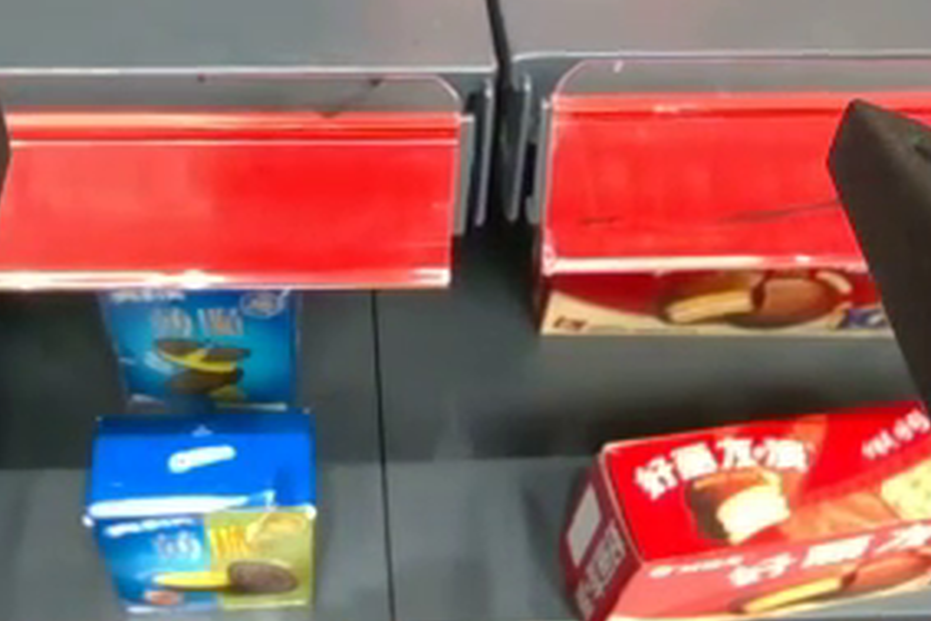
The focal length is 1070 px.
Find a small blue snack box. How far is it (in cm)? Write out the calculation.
Location: (199, 481)
Endpoints: (86, 515), (313, 507)
Size in the image = sqrt((313 - 86)**2 + (515 - 507)**2) = 227 px
Actual size ~ 9.7 cm
Distance = focal length * actual size / size in the image = 1070 * 9.7 / 227 = 45.7 cm
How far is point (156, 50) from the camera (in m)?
0.226
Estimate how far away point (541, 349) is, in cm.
63.6
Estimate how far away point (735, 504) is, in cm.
47.4
